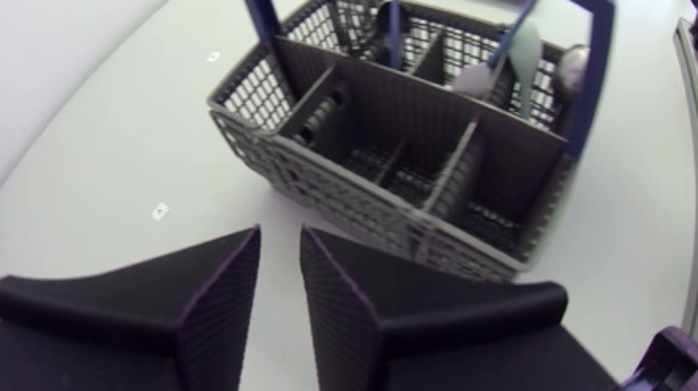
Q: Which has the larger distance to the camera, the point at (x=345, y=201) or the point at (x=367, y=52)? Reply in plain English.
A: Between the point at (x=345, y=201) and the point at (x=367, y=52), the object deeper in the scene is the point at (x=367, y=52).
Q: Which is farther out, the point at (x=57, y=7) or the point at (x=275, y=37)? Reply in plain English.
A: In terms of distance to the camera, between the point at (x=57, y=7) and the point at (x=275, y=37) the larger belongs to the point at (x=57, y=7).
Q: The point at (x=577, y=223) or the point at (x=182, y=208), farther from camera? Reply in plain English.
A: Of the pair the point at (x=577, y=223) and the point at (x=182, y=208), the one farther out is the point at (x=182, y=208).
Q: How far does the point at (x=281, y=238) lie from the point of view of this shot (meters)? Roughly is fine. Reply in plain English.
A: The z-distance from the camera to the point at (x=281, y=238) is 0.30 m.
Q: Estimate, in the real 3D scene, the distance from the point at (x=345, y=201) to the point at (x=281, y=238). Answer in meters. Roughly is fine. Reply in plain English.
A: The actual distance between the point at (x=345, y=201) and the point at (x=281, y=238) is close to 0.11 m.
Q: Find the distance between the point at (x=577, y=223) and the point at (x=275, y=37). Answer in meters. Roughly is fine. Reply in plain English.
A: Taking depth into account, the point at (x=577, y=223) and the point at (x=275, y=37) are 0.29 m apart.
